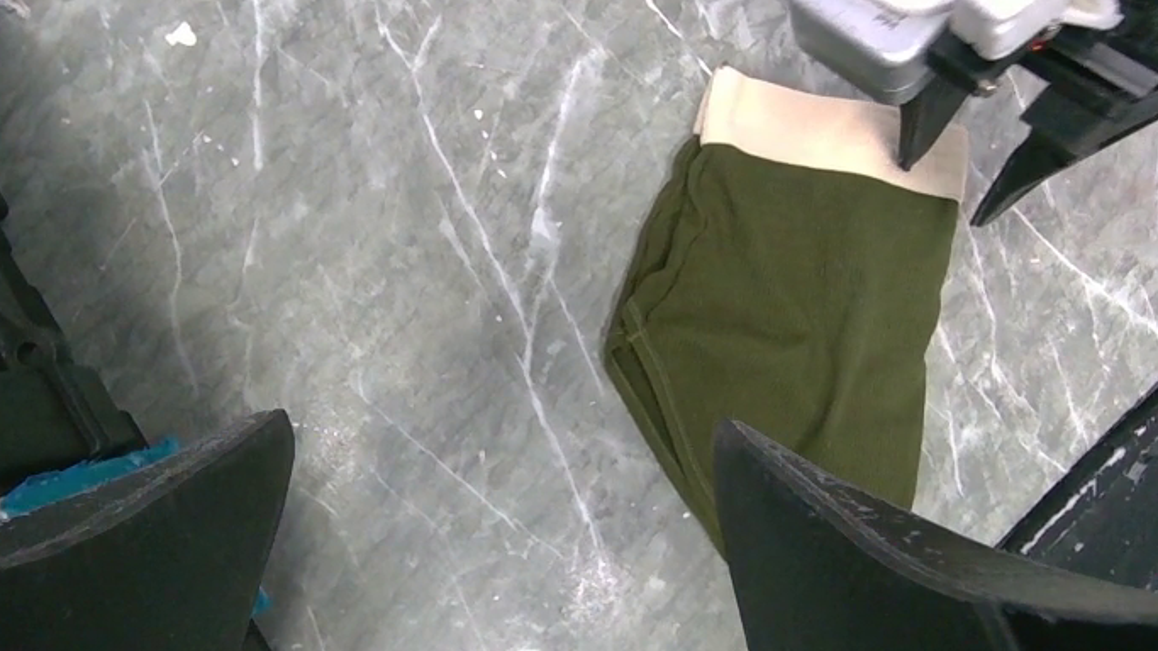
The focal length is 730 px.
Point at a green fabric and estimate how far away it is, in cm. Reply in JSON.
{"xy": [777, 309], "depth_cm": 34.1}
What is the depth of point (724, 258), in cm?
33.9
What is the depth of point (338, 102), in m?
0.33
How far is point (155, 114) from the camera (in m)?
0.32
